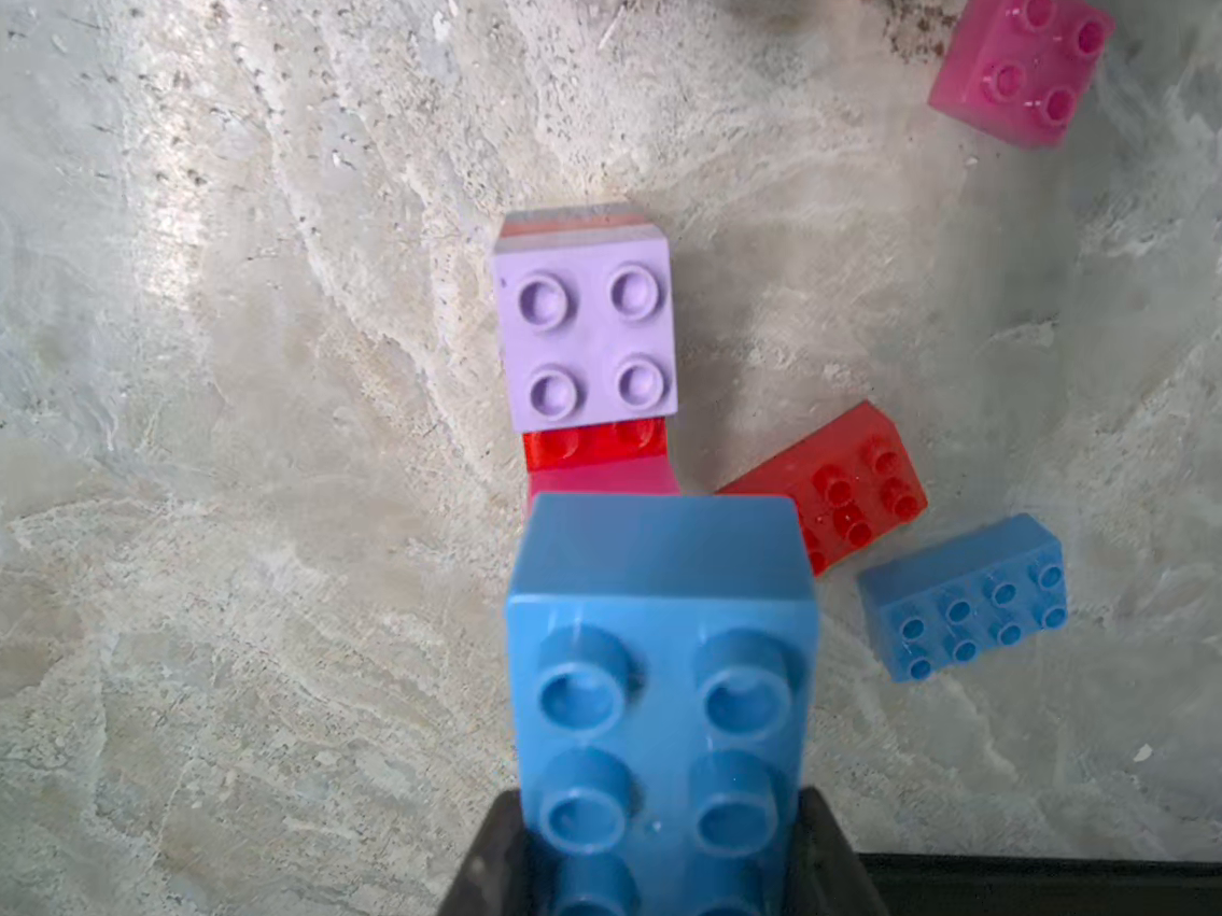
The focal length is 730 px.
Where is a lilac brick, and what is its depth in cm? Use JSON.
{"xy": [587, 333], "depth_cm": 14.8}
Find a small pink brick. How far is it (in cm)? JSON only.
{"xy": [1031, 37], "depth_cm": 18.2}
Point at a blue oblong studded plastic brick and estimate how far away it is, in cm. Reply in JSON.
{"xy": [659, 606], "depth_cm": 7.6}
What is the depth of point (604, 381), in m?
0.152
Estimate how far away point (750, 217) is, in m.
0.206
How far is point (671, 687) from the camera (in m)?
0.078
